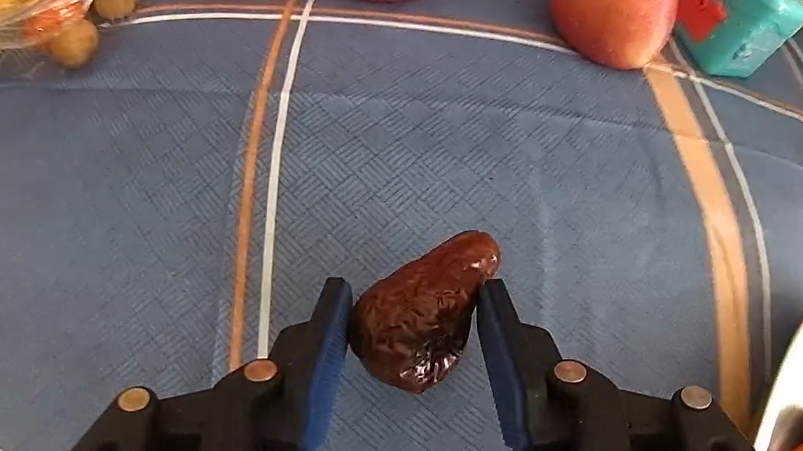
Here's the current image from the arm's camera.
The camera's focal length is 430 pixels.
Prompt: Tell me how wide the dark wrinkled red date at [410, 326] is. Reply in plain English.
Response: 29 mm

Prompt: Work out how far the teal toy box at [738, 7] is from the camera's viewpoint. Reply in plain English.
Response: It's roughly 196 mm from the lens.

